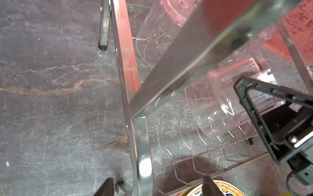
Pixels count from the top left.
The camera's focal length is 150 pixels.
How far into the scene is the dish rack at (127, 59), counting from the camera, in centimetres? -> 12.4 centimetres
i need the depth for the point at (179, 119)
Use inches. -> 11.9 inches
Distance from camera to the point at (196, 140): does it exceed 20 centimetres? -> yes
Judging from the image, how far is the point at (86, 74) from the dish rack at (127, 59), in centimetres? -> 16.5 centimetres
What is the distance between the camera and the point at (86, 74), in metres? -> 0.258 metres
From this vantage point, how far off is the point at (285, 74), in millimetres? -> 536 millimetres
